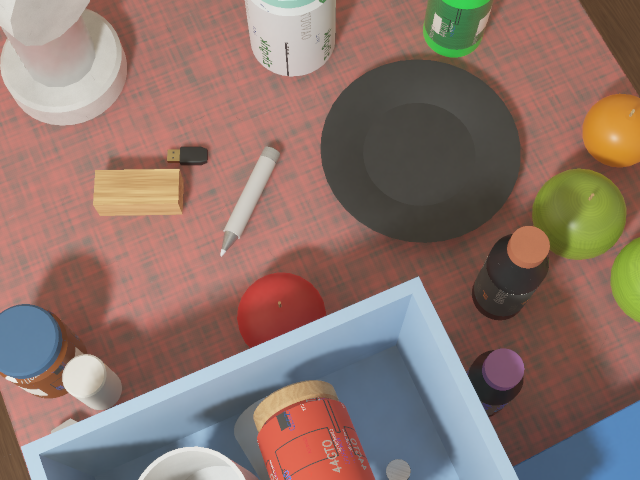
closest to cam between the plug at (188, 156) and the jar at (309, 435)? Reply in plain English. -> Comparing how far the plug at (188, 156) and the jar at (309, 435) are from the camera, the nearer is the jar.
Compute the depth of the spot at (444, 61) in camera coordinates. Reply in plain English. -> The distance between the lens and the spot at (444, 61) is 940 mm.
I'd like the distance from the camera to the marker at (249, 197). Reply in plain English. -> In this image, the depth of the marker at (249, 197) is roughly 877 mm.
Give an estimate of the distance between the spot at (120, 182) and the plug at (188, 156). Reply in plain English. -> Measured point to point, the spot at (120, 182) and the plug at (188, 156) are 70 mm apart.
Range to the spot at (399, 129)? Reply in plain English. -> The estimated depth of the spot at (399, 129) from the camera is 912 mm.
At what distance from the camera does the spot at (120, 182) appear? Reply in plain English. -> The image puts the spot at (120, 182) at a depth of 869 mm.
Find the depth of the spot at (355, 202). Reply in plain English. -> The spot at (355, 202) is at a depth of 877 mm.
